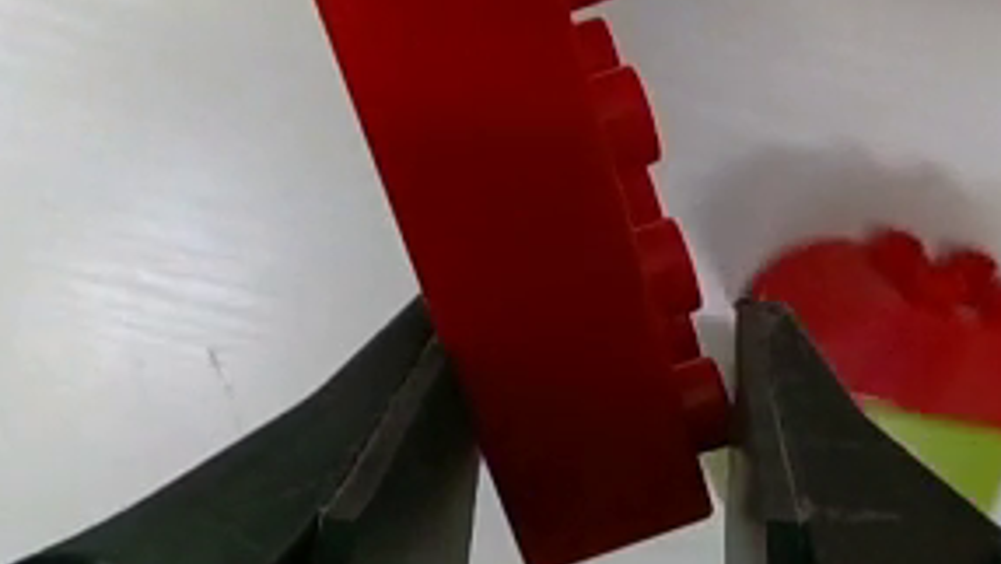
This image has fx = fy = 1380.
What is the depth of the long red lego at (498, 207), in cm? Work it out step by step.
Actual span ≈ 2.3 cm
Opposite edges: (404, 239), (657, 155)
Span in the image = √((657 − 404)² + (239 − 155)²) = 267 px
Depth = focal length × actual span ÷ span in the image = 1380 × 2.3 ÷ 267 = 11.9 cm
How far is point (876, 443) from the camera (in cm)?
10.0
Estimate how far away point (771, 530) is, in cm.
8.4
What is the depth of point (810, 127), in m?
0.247
